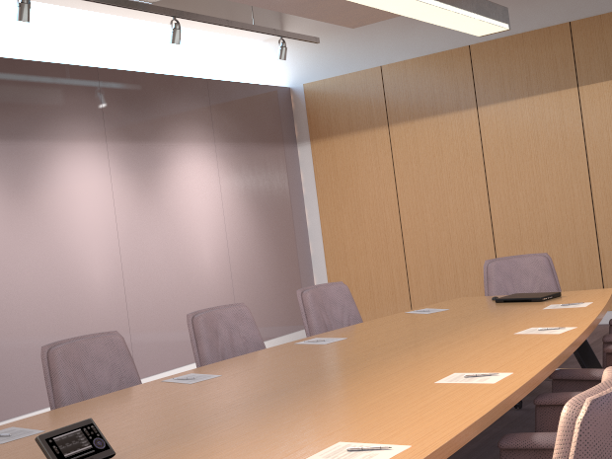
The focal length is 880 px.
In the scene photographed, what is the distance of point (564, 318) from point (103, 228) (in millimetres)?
4813

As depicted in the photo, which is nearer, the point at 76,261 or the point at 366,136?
the point at 76,261

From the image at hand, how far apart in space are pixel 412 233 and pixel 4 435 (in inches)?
281

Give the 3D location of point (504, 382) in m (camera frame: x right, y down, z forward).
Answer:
(0.67, 0.52, 2.96)

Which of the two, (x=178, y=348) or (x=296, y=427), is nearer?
(x=296, y=427)

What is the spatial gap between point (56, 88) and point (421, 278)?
4483mm

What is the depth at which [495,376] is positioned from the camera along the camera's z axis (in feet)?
10.1

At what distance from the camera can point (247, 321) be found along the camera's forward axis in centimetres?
512

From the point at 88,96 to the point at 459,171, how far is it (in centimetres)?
399

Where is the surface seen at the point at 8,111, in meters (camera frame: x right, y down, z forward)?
(-2.45, -0.98, 7.21)

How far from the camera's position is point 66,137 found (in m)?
7.69

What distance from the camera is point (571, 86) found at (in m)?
8.74

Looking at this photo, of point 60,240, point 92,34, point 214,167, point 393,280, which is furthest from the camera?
point 393,280

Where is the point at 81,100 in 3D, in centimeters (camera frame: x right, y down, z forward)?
(-202, -116, 787)

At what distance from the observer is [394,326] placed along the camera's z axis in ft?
15.7

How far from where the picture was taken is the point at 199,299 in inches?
351

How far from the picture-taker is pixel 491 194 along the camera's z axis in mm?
9303

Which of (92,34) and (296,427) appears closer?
(296,427)

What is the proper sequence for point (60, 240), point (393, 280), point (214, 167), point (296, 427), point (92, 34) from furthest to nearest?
1. point (393, 280)
2. point (214, 167)
3. point (92, 34)
4. point (60, 240)
5. point (296, 427)

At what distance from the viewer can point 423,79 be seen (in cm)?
963

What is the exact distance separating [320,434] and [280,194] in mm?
7770

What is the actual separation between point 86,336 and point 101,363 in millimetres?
172

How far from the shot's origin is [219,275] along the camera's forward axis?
9.21 m
